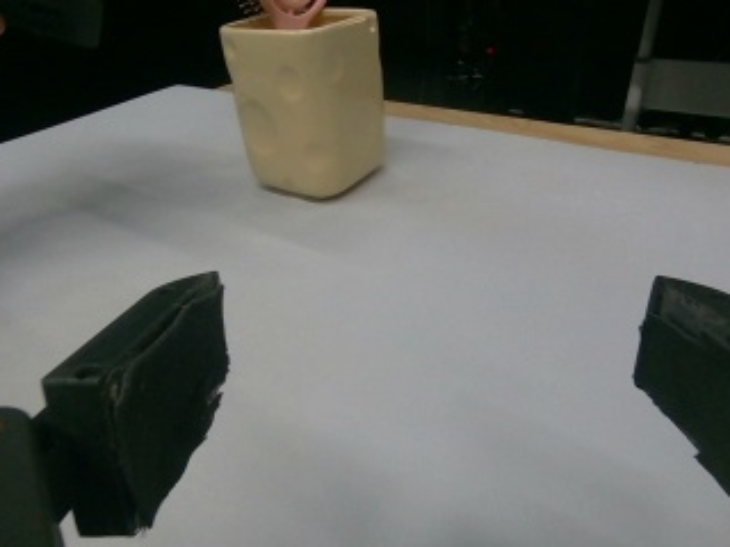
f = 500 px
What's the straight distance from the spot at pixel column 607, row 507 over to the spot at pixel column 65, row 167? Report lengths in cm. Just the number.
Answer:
48.4
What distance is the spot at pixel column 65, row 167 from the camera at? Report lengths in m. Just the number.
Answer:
0.449
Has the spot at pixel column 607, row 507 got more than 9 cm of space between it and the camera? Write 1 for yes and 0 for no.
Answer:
1
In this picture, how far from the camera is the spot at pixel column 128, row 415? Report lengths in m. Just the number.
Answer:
0.063
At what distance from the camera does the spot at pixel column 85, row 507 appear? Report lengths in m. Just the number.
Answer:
0.065
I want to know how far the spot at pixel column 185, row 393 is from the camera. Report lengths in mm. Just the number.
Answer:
77
